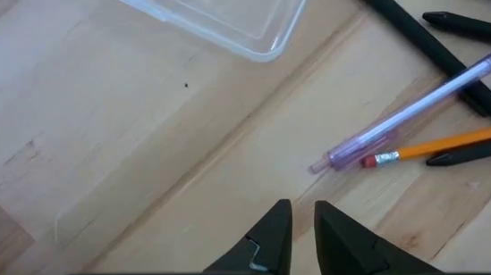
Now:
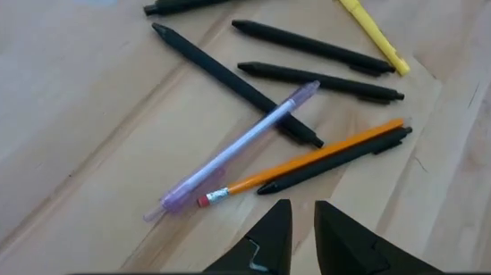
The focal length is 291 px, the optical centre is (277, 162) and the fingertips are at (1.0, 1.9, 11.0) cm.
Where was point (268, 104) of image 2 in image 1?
[455, 65]
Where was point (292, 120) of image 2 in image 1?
[482, 88]
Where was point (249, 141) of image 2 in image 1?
[427, 106]
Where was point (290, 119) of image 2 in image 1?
[479, 85]
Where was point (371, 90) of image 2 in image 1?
out of view
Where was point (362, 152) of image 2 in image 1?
out of view
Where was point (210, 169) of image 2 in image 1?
[381, 130]
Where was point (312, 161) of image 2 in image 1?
out of view
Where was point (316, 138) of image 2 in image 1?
out of view
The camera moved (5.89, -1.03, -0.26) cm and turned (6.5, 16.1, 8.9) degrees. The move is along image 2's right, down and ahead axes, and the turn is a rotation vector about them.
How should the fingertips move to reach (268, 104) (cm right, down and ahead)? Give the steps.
Match in image 1: (455, 65)
Lens distortion: small
Corrected for the turn = (455, 65) rotated by (-6.5, -16.1, -8.9) degrees = (342, 92)
Disparity in x = 342 − 268 = 74 px
Pixels from centre = 342 − 277 = 65 px
Depth = (focal length × move right − pixels from centre × move ahead) / disparity = (291 × 5.89 − 65 × (-0.26)) / 74 = (1713.99 − (-16.9)) / 74 = 1730.89 / 74 = 23.4 cm
Right of the camera = (x − centre x) × depth / focal length = (268 − 277) × 23.4 / 291 = -0.7 cm
Down from the camera = (y − centre y) × depth / focal length = (104 − 162) × 23.4 / 291 = -4.7 cm
From the fingertips = (right, down, depth) − fingertips = (-0.7, -4.7, 23.4) − (1.0, 1.9, 11.0) = (-1.7, -6.6, 12.4) cm
Between the fingers? no
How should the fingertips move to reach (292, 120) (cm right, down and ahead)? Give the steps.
Match in image 1: (482, 88)
Lens distortion: small
Corrected for the turn = (482, 88) rotated by (-6.5, -16.1, -8.9) degrees = (366, 109)
Disparity in x = 366 − 292 = 74 px
Pixels from centre = 366 − 277 = 89 px
Depth = (focal length × move right − pixels from centre × move ahead) / disparity = (291 × 5.89 − 89 × (-0.26)) / 74 = (1713.99 − (-23.14)) / 74 = 1737.13 / 74 = 23.5 cm
Right of the camera = (x − centre x) × depth / focal length = (292 − 277) × 23.5 / 291 = 1.2 cm
Down from the camera = (y − centre y) × depth / focal length = (120 − 162) × 23.5 / 291 = -3.4 cm
From the fingertips = (right, down, depth) − fingertips = (1.2, -3.4, 23.5) − (1.0, 1.9, 11.0) = (0.2, -5.3, 12.5) cm
Between the fingers? no
